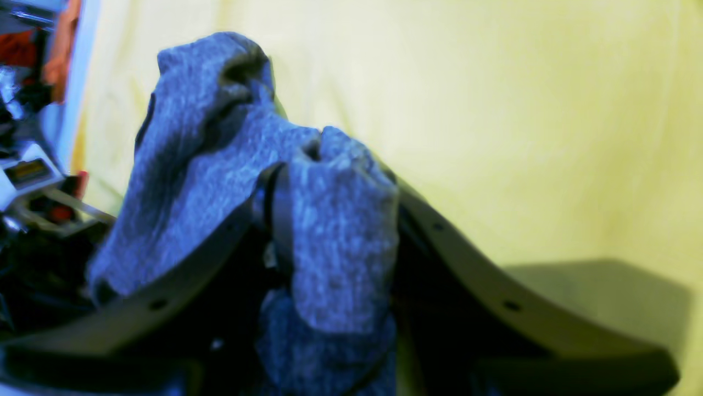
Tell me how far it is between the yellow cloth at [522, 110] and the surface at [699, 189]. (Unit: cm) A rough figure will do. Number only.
5
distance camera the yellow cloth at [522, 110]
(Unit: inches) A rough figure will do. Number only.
4
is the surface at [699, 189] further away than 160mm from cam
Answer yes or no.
no
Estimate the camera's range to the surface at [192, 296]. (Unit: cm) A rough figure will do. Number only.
6
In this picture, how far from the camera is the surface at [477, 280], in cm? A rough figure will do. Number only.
6
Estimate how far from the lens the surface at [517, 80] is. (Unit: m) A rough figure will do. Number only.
0.10
